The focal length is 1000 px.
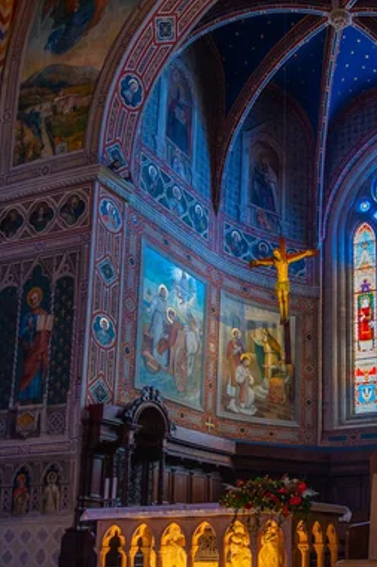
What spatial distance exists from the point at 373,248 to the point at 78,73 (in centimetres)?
887

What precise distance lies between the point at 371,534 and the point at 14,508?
1047cm

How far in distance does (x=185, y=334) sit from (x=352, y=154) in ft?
23.4

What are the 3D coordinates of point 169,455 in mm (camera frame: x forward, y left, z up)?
(18858, 359, -3213)

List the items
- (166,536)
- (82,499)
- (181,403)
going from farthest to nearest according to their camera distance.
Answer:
(181,403)
(82,499)
(166,536)

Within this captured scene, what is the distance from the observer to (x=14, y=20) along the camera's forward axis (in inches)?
747

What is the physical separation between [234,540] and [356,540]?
4.09 m

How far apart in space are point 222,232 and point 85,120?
5294 millimetres

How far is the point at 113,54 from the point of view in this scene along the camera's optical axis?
18.4 m

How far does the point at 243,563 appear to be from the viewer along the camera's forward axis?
11.4 meters

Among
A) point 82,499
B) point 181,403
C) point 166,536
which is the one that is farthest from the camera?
point 181,403

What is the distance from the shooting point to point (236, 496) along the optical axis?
11092 millimetres

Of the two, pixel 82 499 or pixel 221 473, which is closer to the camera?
pixel 82 499

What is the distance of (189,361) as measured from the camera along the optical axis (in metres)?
20.4

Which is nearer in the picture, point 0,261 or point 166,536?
point 166,536

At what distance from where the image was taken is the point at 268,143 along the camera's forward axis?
957 inches

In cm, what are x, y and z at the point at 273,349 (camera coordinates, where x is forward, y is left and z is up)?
(2297, -195, -152)

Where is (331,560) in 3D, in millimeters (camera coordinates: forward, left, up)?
(12422, -1762, -3397)

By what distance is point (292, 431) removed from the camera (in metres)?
22.7

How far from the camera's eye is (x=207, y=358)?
69.4 ft

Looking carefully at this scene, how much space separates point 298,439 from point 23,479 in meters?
7.83

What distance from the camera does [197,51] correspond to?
22.5 meters

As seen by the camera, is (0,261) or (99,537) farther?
(0,261)
